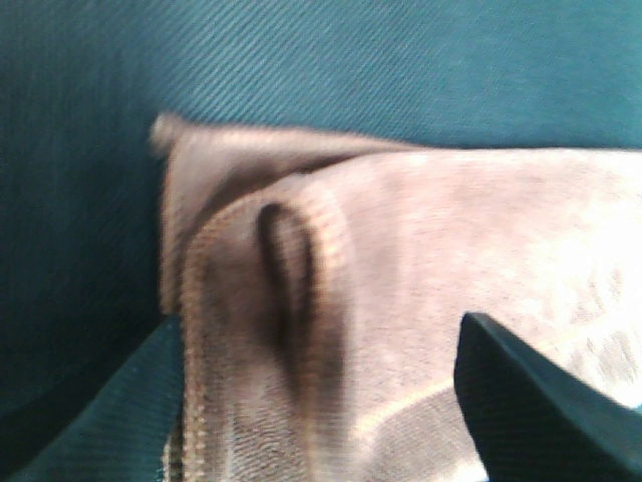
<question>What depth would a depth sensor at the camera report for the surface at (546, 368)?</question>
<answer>About 0.09 metres.</answer>
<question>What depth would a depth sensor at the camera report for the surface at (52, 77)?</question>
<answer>About 0.12 metres.</answer>
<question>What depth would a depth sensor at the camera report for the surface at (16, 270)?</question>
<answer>About 0.12 metres.</answer>
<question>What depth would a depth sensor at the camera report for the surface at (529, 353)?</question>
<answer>About 0.10 metres.</answer>
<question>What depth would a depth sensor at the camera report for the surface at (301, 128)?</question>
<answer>About 0.15 metres.</answer>
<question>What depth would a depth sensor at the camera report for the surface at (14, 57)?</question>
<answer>About 0.12 metres.</answer>
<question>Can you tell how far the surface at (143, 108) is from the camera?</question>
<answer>Approximately 0.13 metres.</answer>
